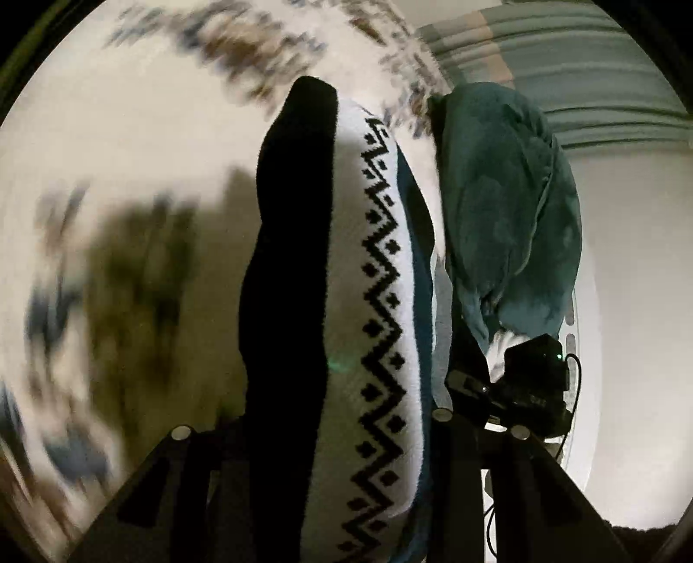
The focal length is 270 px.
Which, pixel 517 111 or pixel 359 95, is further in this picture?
pixel 517 111

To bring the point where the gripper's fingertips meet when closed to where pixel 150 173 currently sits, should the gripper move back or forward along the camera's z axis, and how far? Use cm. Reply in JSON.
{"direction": "back", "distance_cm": 2.4}

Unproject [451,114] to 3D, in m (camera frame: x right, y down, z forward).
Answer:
(0.220, -0.389, 0.436)

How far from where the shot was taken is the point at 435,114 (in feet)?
1.654

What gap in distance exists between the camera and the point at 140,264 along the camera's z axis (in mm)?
107

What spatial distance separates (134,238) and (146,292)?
30 millimetres

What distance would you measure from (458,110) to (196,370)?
24.25 inches

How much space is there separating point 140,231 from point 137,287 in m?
0.030

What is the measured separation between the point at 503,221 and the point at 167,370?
0.570 meters

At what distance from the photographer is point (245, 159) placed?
0.526 feet

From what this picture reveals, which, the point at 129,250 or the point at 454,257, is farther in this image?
the point at 454,257

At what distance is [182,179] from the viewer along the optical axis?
0.124 metres

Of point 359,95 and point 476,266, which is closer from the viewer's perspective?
point 359,95

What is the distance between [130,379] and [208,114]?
17.3 cm

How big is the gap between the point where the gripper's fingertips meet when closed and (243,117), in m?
0.190

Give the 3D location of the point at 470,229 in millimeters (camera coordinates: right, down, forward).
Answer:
(229, -125, 447)

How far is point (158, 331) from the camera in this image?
0.371ft

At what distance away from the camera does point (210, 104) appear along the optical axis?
0.133m

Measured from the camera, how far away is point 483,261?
0.464m

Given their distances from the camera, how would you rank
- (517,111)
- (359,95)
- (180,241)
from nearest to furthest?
(180,241), (359,95), (517,111)

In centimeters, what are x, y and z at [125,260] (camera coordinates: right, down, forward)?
(-11.4, -1.9, 10.0)

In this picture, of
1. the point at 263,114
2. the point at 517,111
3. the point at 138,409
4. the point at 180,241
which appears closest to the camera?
the point at 138,409

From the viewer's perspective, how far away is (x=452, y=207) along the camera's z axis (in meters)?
0.450

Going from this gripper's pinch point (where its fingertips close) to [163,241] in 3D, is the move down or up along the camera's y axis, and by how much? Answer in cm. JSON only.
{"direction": "up", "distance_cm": 6.5}

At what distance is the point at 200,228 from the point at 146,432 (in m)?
0.121

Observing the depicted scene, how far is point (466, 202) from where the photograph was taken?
439 mm

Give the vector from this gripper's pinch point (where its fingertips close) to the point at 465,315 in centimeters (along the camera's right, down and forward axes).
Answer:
(24.6, 0.4, 38.3)
